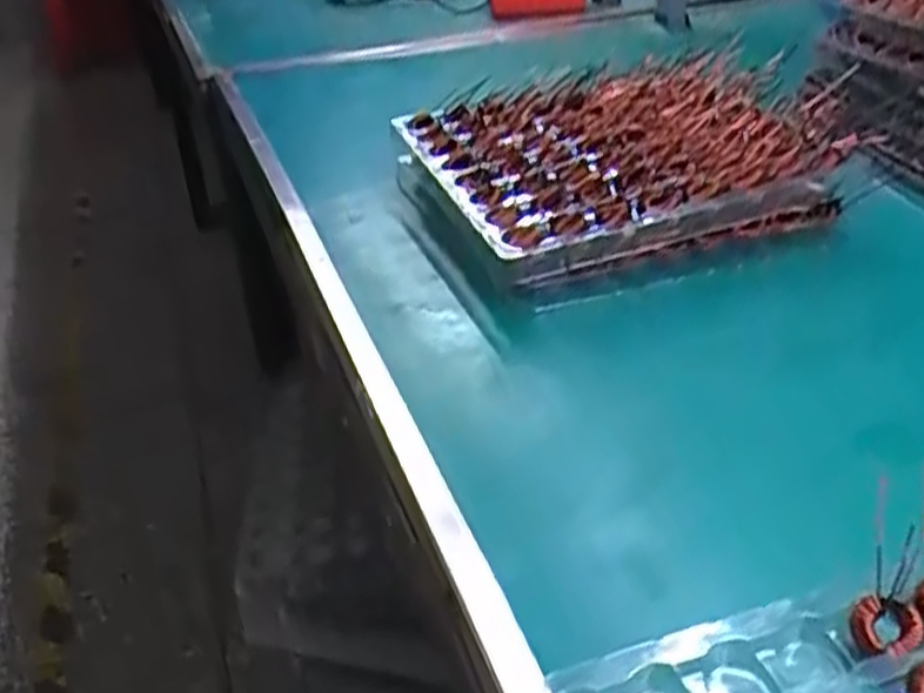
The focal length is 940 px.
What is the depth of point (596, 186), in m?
0.786
